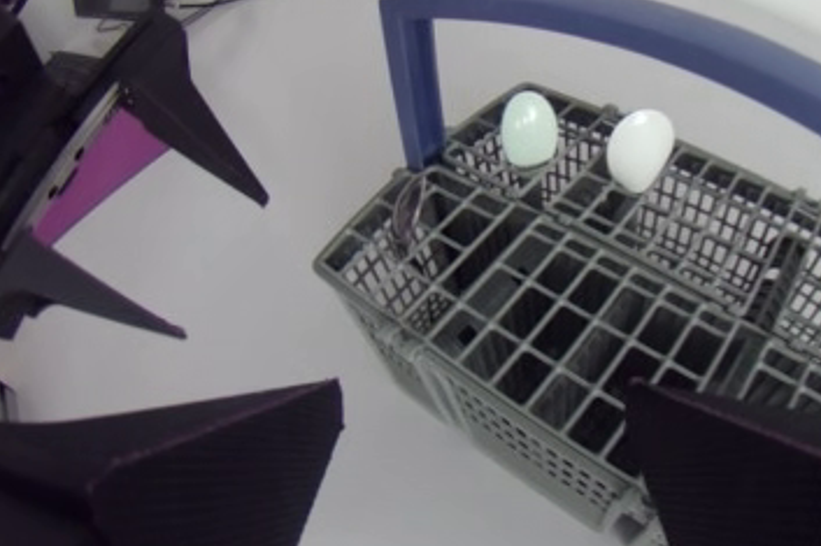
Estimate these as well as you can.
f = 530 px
If this photo were mirrored side-to-side, on which side of centre would the white spoon at (640, 147) be: right or left?
(A) right
(B) left
B
Mirror this picture across its horizontal midline: is the basket at (559, 307) now left or right of centre?
(A) left
(B) right
B
